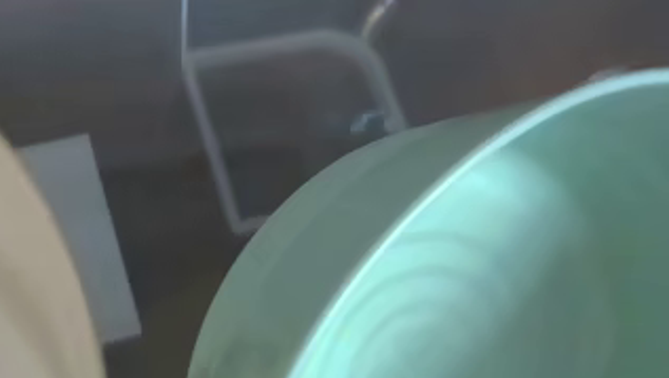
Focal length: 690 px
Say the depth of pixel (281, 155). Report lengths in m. around 0.252 meters
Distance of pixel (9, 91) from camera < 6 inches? nope
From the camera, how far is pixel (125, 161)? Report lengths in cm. around 23.2 centimeters
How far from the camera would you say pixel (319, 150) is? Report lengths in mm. around 258 millimeters
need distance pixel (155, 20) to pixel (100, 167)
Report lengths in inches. around 2.2 inches
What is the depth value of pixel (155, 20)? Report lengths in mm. around 236 millimeters
